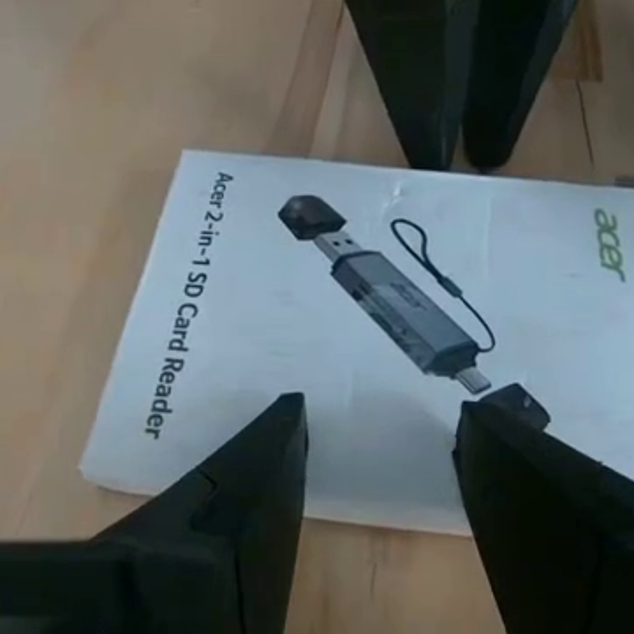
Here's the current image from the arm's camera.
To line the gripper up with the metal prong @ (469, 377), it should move 14 millimeters right and 10 millimeters up.
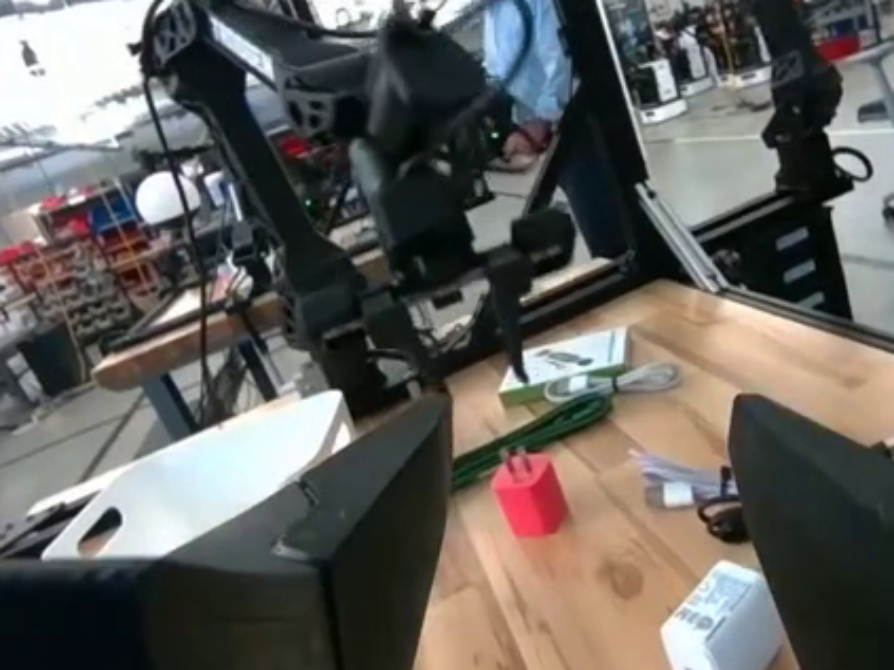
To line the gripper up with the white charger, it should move 61 millimeters right and 154 millimeters down.
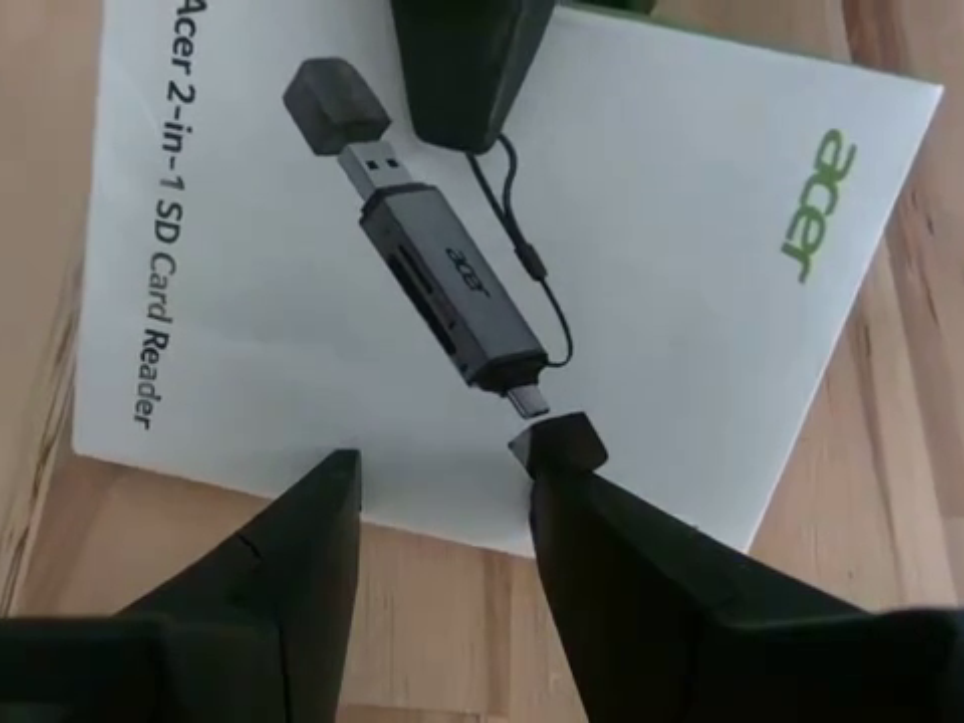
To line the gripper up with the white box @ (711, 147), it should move 35 millimeters right and 52 millimeters up.
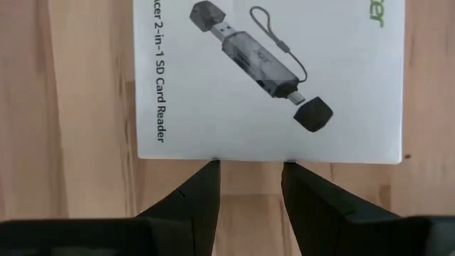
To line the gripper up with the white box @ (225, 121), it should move 13 millimeters left and 22 millimeters up.
